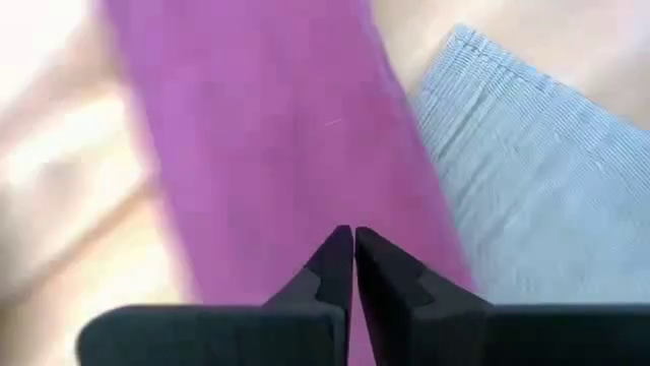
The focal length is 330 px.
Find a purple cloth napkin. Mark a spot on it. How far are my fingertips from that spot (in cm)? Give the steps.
Where the fingertips would meet: pixel (358, 243), depth ≈ 11.0 cm
Purple cloth napkin: pixel (289, 148), depth ≈ 16.2 cm
Ahead = object depth - fingertip depth = 16.2 - 11.0 = 5.2 cm
Right of the fingertips ≈ -2.9 cm
Down from the fingertips ≈ -3.7 cm
Distance = √(ahead² + right² + down²) = √(5.2² + (-2.9)² + (-3.7)²) = 7.0 cm
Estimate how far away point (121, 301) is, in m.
0.182
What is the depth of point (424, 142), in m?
0.152
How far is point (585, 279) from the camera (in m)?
0.143
